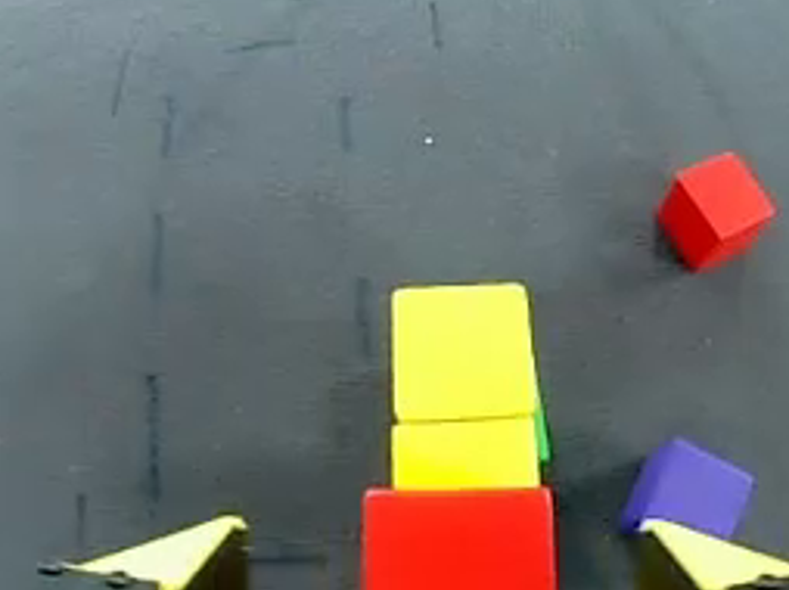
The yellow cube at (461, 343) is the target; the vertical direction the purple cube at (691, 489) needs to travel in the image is up.
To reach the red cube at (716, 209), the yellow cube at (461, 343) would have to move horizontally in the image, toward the right.
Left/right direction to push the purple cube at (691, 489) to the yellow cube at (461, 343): left.
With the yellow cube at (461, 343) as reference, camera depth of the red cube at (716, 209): farther.
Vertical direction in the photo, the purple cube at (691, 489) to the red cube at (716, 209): up.
